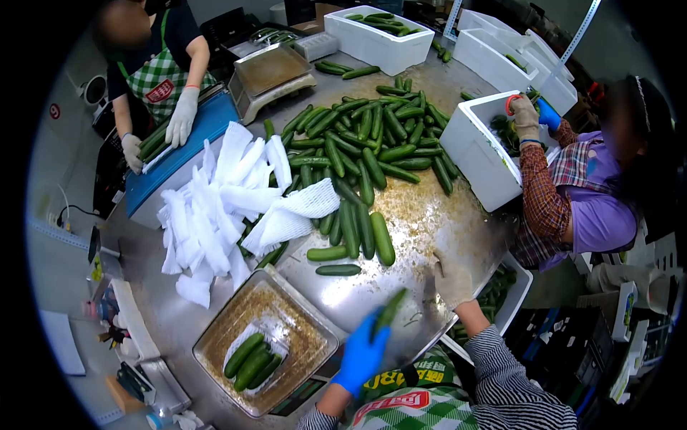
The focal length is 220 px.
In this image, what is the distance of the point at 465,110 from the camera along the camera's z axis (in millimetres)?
503

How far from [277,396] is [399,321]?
0.36m

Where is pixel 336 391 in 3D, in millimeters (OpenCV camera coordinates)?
(-33, 263, 254)

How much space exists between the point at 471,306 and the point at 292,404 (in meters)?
0.50

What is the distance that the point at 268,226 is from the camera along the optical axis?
50.4 centimetres

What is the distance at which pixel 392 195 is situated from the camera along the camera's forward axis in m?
0.62

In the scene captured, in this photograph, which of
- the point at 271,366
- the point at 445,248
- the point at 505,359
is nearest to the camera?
the point at 505,359

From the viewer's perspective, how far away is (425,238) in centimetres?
58.6

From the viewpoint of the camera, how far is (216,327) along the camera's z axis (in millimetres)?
381

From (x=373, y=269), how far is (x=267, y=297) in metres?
0.27

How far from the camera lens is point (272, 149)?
0.57 meters

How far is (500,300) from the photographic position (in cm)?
77.7

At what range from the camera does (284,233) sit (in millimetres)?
528

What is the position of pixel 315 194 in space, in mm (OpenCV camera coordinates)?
(-106, -58, 537)

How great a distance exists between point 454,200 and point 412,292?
0.31 m

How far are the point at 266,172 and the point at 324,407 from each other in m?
0.56

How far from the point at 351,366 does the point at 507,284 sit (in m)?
0.87

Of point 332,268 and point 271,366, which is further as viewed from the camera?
point 332,268

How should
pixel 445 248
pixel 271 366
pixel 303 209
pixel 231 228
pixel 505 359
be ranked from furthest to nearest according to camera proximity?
1. pixel 445 248
2. pixel 303 209
3. pixel 231 228
4. pixel 271 366
5. pixel 505 359

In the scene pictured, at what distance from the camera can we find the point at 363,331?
32.3cm

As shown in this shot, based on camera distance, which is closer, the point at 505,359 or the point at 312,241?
the point at 505,359

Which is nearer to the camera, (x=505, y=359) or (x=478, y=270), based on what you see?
(x=505, y=359)

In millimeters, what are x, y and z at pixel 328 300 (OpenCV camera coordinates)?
(-78, 212, 530)
